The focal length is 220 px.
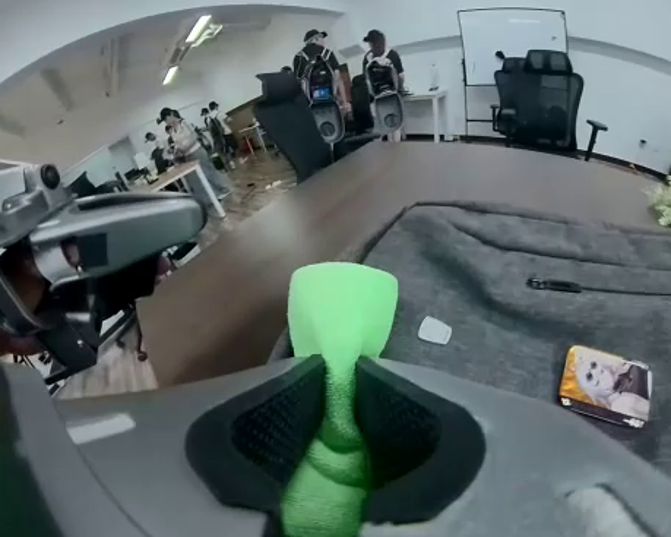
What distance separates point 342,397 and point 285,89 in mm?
1353

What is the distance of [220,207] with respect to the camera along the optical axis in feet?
8.158

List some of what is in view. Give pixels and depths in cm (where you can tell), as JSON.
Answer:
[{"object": "small picture card", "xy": [605, 384]}, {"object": "bright green cloth", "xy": [336, 338], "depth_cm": 10.8}]

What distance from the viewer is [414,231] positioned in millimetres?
202

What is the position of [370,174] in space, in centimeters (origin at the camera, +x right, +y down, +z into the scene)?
(8.0, -21.4, 47.5)

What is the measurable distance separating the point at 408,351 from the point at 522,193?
35.1 cm

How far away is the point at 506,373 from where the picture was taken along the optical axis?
0.375 ft

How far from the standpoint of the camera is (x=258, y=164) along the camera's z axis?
4.251 m

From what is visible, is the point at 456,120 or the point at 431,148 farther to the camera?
the point at 456,120

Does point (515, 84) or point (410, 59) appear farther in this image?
point (410, 59)

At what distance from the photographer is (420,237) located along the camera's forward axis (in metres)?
0.197

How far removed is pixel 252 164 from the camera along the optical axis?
4.458 metres

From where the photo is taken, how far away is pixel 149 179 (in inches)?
76.20

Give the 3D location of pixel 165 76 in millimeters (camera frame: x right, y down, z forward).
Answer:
(-4145, -4465, 3392)

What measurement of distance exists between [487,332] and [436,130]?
10.197 ft

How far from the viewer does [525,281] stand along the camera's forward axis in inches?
5.64

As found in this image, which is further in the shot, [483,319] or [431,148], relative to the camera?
[431,148]

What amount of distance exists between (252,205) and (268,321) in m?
2.644
